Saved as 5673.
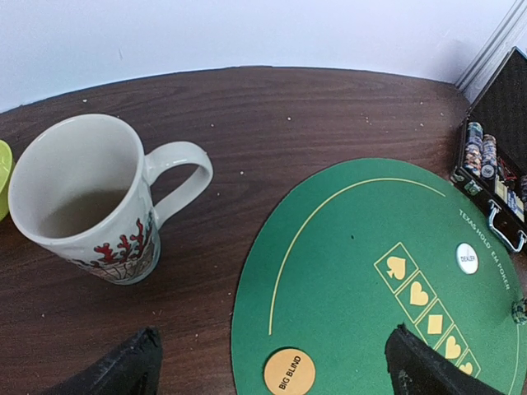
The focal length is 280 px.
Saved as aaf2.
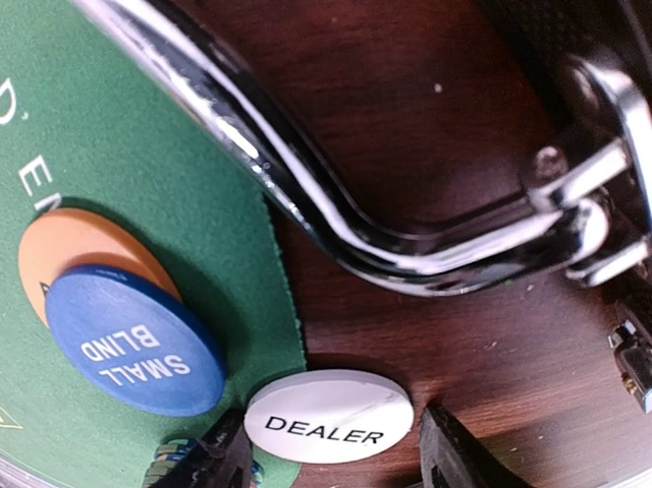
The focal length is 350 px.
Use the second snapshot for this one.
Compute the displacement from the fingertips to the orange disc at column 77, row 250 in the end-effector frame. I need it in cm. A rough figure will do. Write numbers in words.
five centimetres left, six centimetres up, one centimetre back
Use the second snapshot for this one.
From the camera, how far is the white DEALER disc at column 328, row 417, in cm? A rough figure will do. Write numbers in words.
eight centimetres
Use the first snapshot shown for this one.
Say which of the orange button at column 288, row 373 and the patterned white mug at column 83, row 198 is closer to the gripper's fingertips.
the orange button
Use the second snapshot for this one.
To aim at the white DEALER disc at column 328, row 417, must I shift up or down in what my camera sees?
up
